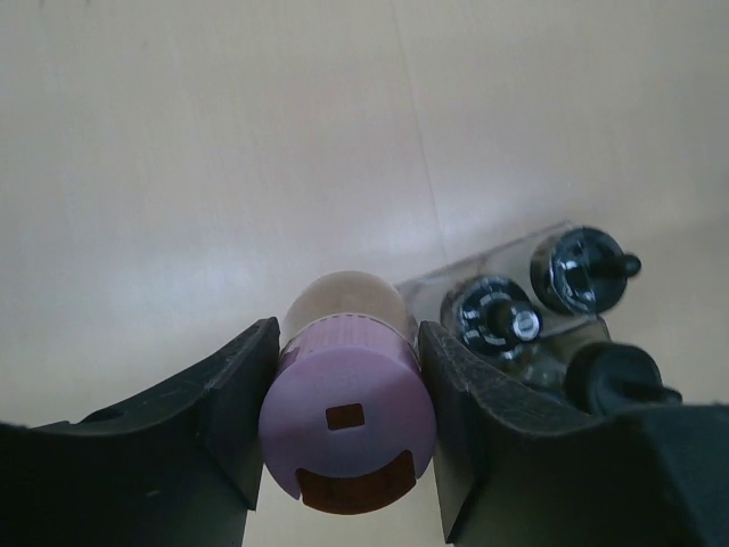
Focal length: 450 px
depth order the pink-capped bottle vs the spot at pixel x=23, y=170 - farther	spot at pixel x=23, y=170
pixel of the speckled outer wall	not in frame
